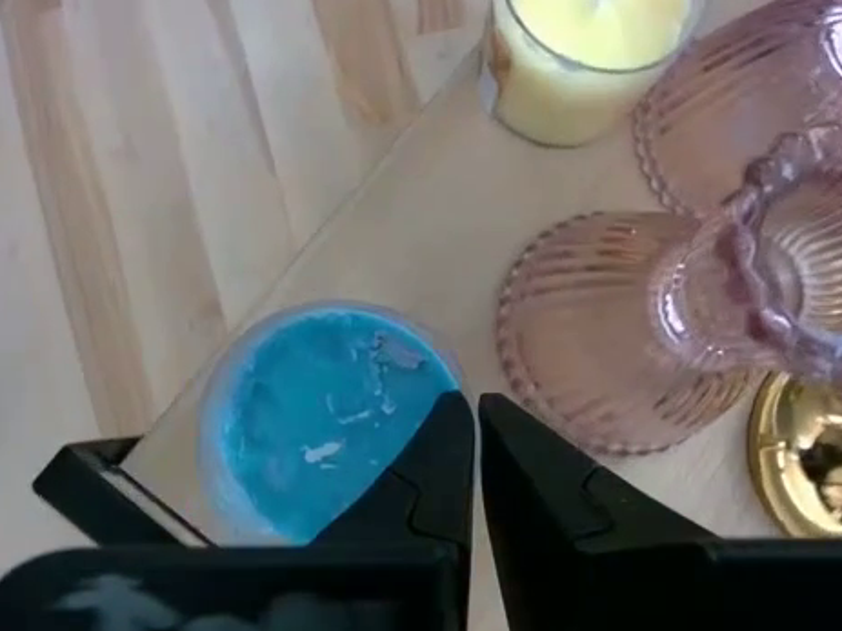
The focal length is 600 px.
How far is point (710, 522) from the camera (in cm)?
16.5
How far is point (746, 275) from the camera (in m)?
0.082
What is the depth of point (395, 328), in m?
0.114
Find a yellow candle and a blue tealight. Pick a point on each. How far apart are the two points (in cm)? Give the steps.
Yellow candle: at (575, 51), depth ~ 13.8 cm
Blue tealight: at (333, 375), depth ~ 11.2 cm
Offset in the image plane ~ 9.0 cm
Depth offset = 13.8 - 11.2 = 2.6 cm
Distance = sqrt(offset in the image plane**2 + depth offset**2) = sqrt(9.0**2 + 2.6**2) = 9.4 cm
